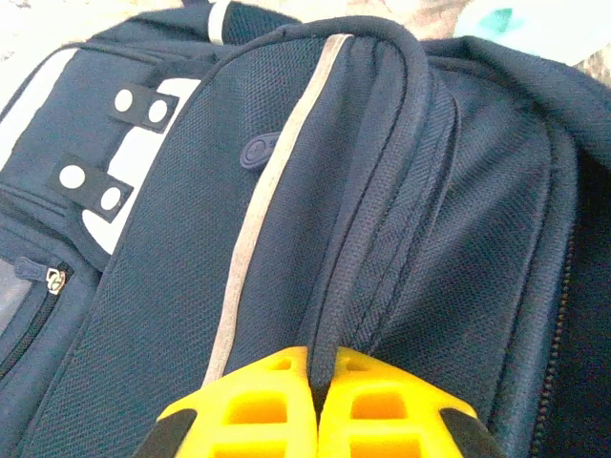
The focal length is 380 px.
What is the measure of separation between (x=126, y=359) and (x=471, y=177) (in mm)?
135

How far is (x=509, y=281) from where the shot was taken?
0.09m

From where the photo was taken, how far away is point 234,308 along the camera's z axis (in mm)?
119

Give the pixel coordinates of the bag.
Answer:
[383, 143]

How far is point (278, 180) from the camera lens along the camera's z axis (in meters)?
0.12

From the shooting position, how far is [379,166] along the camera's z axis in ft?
0.27

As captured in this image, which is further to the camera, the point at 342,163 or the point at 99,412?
the point at 99,412

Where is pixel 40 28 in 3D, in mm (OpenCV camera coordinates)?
(-274, -205, 377)

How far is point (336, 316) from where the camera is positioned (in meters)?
0.07

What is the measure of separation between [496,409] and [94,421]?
0.13m

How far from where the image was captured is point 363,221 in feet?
0.26

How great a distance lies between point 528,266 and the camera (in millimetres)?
93

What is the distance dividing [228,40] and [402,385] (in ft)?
0.83

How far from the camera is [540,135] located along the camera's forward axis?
10.4cm

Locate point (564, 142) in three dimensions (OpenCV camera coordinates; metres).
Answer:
(0.069, -0.024, 0.101)

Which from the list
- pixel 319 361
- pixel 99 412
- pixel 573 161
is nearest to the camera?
pixel 319 361

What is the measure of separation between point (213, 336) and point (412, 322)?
0.07 metres

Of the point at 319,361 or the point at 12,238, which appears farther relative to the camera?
the point at 12,238
